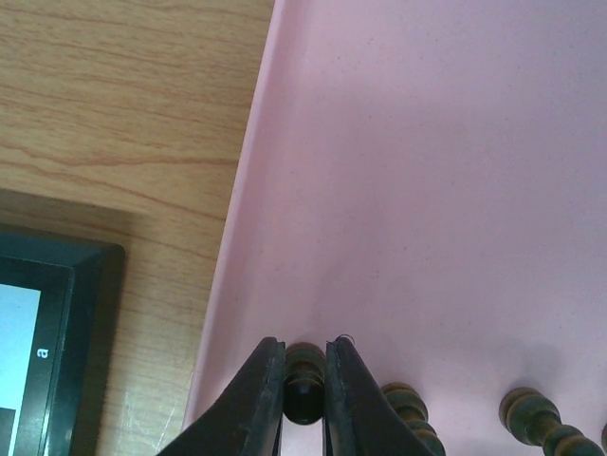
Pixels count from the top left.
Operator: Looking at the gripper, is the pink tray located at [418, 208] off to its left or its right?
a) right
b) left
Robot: a
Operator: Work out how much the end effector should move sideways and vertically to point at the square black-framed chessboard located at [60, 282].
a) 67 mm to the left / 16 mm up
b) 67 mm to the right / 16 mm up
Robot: a
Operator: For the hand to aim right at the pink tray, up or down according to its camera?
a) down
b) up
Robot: b
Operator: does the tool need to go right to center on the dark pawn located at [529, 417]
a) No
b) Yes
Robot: b
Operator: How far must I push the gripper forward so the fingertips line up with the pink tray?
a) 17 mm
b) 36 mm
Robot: b
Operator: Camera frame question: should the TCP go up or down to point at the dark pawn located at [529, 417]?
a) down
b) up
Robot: a
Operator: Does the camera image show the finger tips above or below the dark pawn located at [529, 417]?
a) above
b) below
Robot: a
